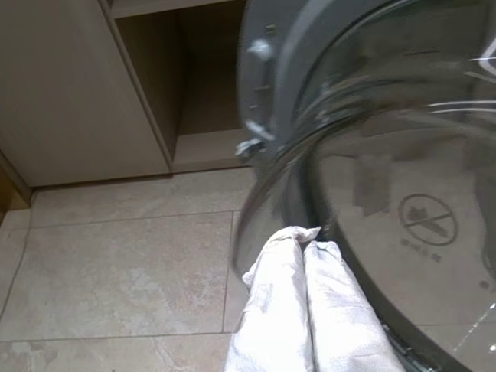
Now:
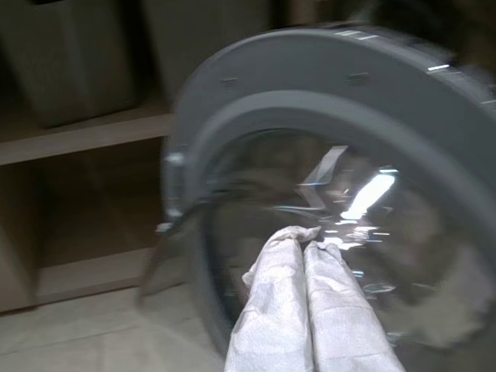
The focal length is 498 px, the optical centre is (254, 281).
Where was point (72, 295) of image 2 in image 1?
[207, 167]
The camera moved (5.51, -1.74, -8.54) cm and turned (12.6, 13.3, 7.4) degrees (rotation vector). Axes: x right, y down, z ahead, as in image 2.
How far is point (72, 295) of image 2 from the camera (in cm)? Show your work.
Match in image 1: (207, 167)
Lens distortion: small
Without the rotation = (207, 167) rotated by (-12.6, -13.3, -7.4) degrees = (80, 290)
Shift in x = 80 - 72 = 8 px, too small to triangulate
Estimated depth ≈ 145.6 cm
